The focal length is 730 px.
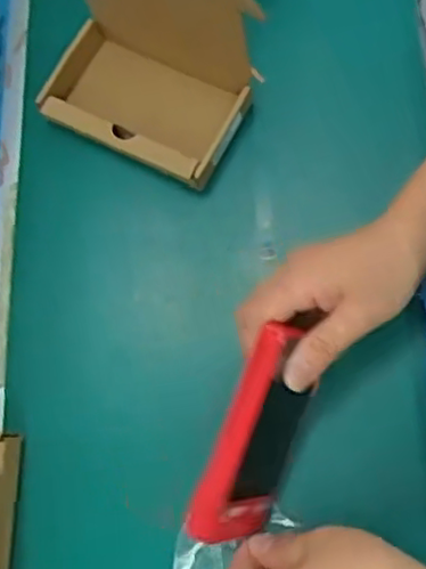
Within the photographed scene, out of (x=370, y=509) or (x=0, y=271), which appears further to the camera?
(x=0, y=271)

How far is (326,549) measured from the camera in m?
0.39

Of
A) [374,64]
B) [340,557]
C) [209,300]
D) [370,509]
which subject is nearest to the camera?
[340,557]

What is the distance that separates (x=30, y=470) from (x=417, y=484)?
9.64 inches

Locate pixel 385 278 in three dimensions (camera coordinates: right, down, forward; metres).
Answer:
(0.095, -0.003, 0.398)

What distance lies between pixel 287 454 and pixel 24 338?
19.5 centimetres

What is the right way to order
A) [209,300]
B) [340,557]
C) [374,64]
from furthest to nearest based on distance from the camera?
1. [374,64]
2. [209,300]
3. [340,557]

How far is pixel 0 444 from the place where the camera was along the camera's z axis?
0.47 meters

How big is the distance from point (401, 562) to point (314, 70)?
0.41 m

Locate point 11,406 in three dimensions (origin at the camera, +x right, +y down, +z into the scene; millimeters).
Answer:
(-130, 77, 509)

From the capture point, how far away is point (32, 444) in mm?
506

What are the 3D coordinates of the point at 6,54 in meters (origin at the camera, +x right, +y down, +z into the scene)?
(-0.160, -0.179, 0.565)

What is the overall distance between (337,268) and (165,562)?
21.5cm

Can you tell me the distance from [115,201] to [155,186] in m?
0.03

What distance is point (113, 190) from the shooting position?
21.08 inches

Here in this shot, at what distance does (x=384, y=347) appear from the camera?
18.12 inches

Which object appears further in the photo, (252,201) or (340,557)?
(252,201)

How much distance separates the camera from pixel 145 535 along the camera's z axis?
48.8 centimetres

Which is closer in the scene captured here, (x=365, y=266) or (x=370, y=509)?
(x=365, y=266)

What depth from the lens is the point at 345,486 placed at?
0.46 metres

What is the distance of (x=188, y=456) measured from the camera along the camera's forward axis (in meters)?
0.51

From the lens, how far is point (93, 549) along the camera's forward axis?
485mm

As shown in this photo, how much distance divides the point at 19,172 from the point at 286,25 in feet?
0.82
